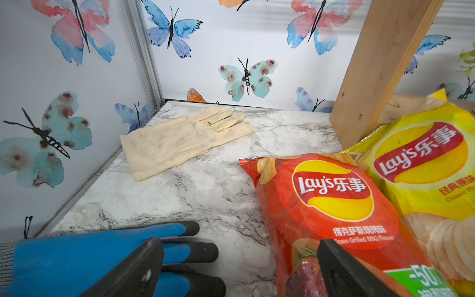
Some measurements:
The side-to-side move that centers the gripper on the cream glove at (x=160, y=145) is 15 cm left.
Along the gripper's pointing direction, the cream glove lies ahead of the fingertips by 22 cm.
For the fingertips to be even with the yellow bag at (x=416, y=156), the arm must advance 10 cm.
